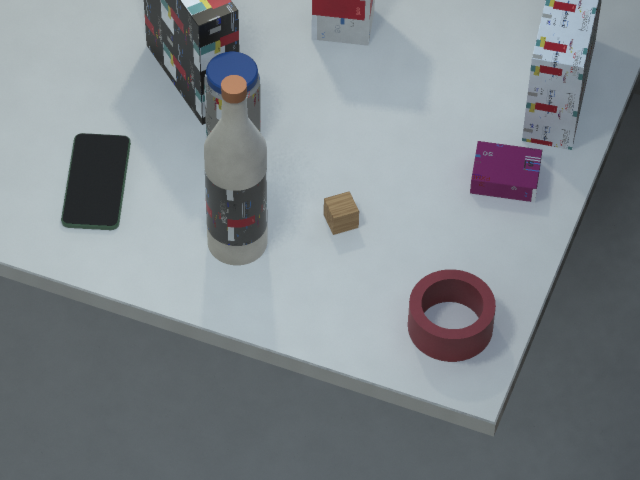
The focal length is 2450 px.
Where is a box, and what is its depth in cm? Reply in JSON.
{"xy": [190, 41], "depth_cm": 312.6}
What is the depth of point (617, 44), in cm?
332.1
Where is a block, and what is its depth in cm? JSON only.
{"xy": [341, 213], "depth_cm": 309.2}
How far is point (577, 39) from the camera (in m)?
3.105
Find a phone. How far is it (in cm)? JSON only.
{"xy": [96, 181], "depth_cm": 315.3}
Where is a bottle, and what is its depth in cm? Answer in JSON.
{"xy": [236, 181], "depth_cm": 295.1}
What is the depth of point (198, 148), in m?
3.200
